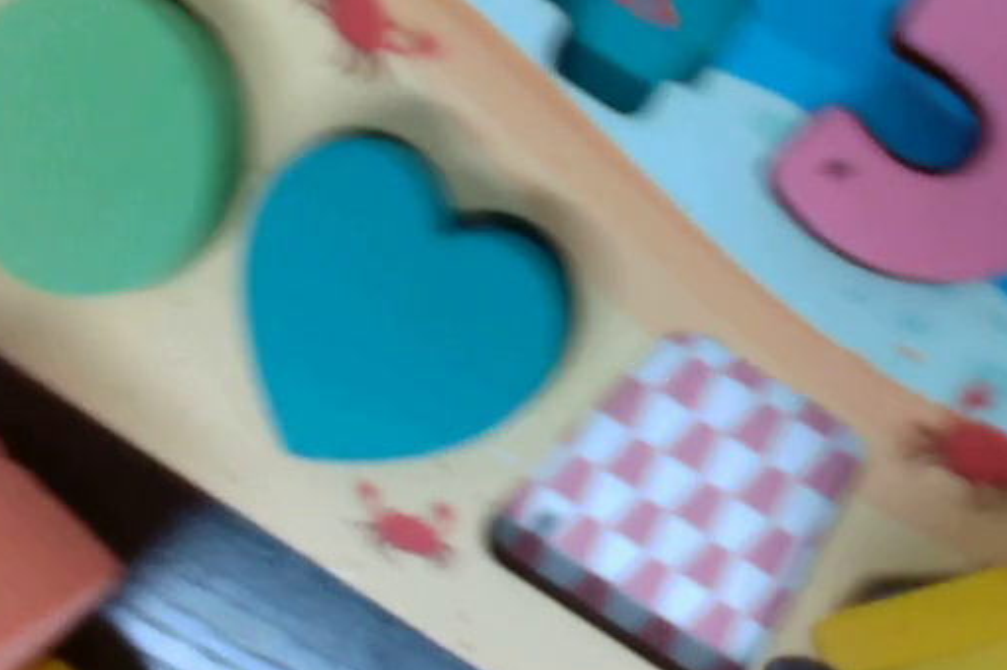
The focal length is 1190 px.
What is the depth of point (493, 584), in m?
0.107
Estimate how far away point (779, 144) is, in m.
0.093
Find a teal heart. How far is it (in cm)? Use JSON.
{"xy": [410, 322], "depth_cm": 9.7}
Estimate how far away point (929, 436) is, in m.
0.096
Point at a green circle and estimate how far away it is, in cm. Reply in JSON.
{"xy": [95, 103], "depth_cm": 10.0}
